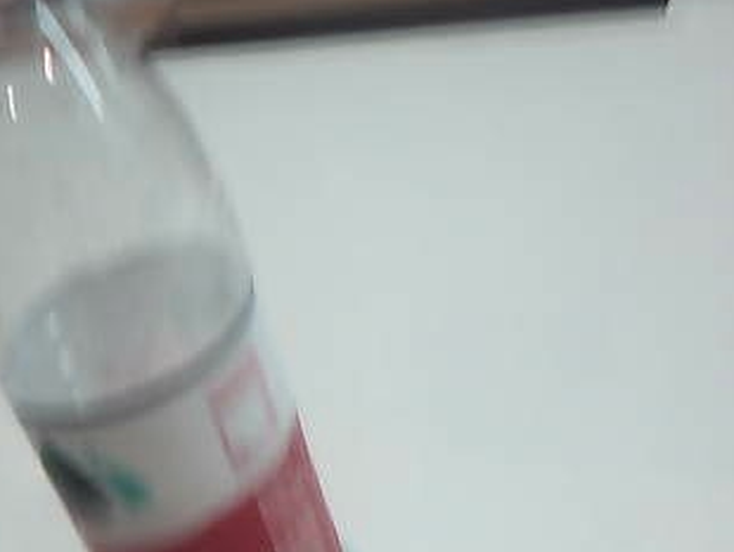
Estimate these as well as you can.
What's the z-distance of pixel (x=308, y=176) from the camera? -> 56.3 centimeters.
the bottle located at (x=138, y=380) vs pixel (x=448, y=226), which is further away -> Pixel (x=448, y=226).
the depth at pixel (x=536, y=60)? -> 61.1 centimeters.
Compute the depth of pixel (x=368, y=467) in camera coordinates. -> 37.7 centimeters.
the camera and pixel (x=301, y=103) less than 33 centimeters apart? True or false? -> False.
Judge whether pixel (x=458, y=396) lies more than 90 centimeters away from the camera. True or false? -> False.
